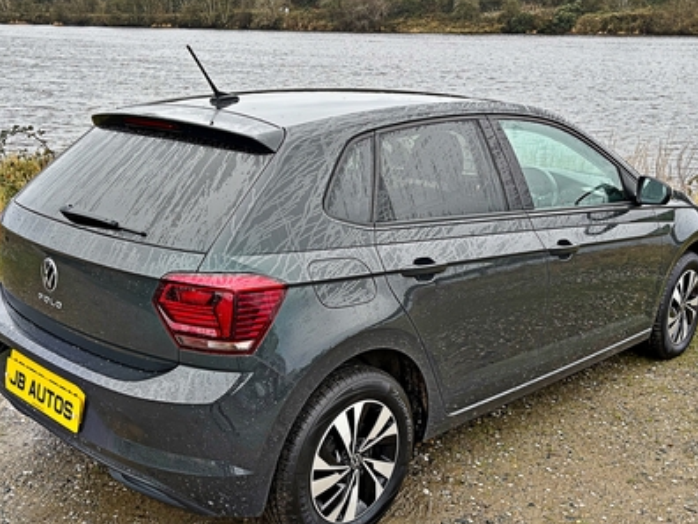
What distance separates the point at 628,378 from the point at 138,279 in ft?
10.2

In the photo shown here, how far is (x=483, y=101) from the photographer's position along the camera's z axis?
3690 mm

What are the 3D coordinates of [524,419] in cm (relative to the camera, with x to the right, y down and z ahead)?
(89, 80, 408)

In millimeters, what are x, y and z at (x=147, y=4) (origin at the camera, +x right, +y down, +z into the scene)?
(-20090, -25591, 80588)

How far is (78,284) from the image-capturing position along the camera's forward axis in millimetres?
2764

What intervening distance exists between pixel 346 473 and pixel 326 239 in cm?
88

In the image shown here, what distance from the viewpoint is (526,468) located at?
3.59 metres

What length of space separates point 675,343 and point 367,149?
2.78m

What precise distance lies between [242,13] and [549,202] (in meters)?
77.1

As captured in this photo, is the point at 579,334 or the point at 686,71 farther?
the point at 686,71

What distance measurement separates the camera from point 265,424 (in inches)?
102

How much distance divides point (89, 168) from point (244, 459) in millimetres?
1309

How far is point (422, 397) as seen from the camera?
3240 mm

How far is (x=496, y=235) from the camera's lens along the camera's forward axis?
11.1 ft

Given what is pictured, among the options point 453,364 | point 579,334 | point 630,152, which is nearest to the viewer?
point 453,364

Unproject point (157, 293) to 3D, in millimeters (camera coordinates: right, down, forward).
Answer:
(-607, 101, 2544)

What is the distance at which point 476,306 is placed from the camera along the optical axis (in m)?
3.28

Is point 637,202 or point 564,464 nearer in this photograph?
point 564,464

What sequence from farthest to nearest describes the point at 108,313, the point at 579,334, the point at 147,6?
the point at 147,6, the point at 579,334, the point at 108,313

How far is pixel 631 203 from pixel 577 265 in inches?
27.9

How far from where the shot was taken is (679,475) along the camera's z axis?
355cm

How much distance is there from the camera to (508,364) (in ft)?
11.7

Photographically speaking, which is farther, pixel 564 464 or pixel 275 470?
pixel 564 464
